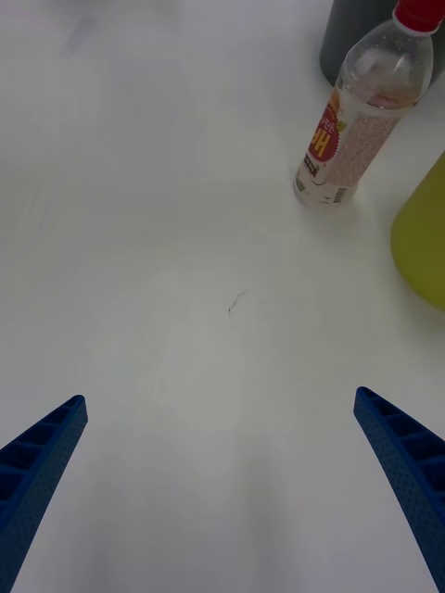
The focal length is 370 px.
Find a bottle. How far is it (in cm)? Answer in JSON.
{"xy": [388, 70], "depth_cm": 25.9}
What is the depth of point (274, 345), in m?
0.341
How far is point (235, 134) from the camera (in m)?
0.430
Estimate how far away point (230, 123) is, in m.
0.436
